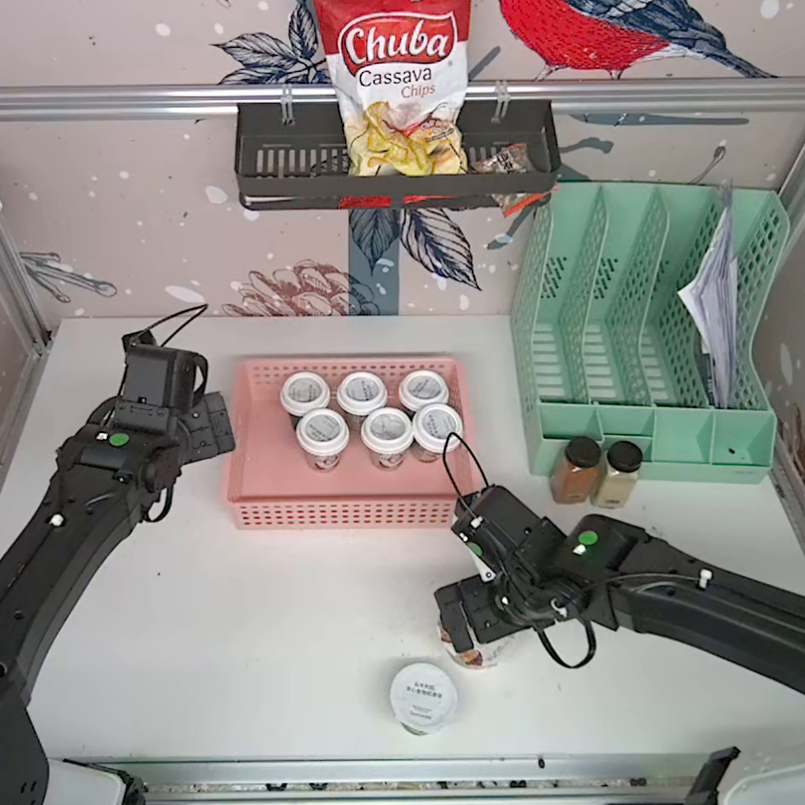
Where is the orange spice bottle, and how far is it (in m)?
(578, 479), 0.959 m
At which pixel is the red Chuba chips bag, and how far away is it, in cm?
(404, 109), 85.9 cm
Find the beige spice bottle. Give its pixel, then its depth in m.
(614, 484), 0.964 m
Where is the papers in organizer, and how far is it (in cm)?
(711, 292), 90.8 cm
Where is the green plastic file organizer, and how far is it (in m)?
(607, 348), 1.198 m
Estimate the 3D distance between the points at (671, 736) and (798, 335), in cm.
62.3
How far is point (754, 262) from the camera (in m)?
1.06
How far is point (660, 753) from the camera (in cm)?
81.4
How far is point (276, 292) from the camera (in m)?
1.24
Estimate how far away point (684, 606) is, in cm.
52.6
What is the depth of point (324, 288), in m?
1.24
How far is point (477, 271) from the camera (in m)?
1.22
